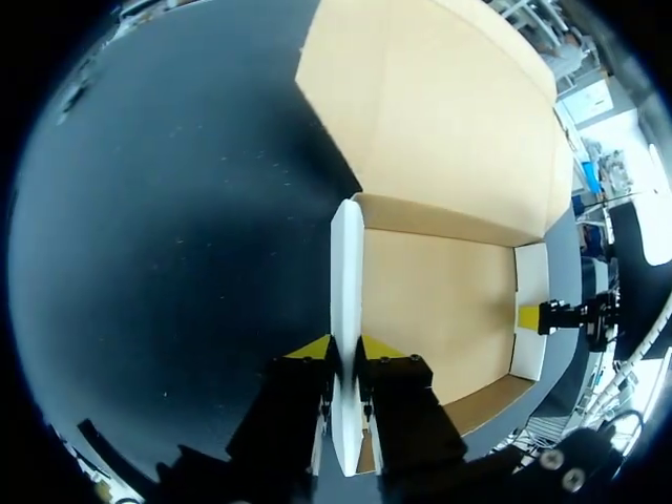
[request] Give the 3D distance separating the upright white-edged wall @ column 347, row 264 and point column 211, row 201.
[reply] Roughly 8.6 centimeters.
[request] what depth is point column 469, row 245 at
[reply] Roughly 16.0 centimeters.
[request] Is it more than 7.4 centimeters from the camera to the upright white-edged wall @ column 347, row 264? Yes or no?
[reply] Yes.
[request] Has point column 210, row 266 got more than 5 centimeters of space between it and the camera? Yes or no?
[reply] Yes.
